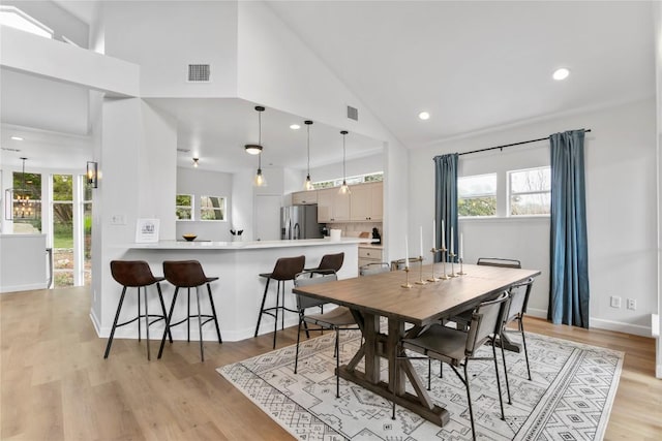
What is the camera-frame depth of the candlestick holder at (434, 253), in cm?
284.6
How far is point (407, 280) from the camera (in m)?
2.513
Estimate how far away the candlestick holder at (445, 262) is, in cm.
294.1
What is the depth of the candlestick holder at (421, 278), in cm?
271.9
